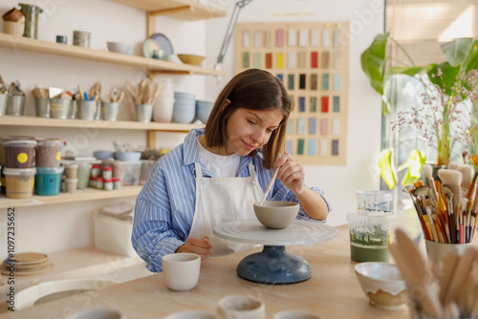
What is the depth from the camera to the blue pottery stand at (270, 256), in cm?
113.2
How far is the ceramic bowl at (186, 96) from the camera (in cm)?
293.0
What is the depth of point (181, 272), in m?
1.031
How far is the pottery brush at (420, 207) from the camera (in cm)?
122.3
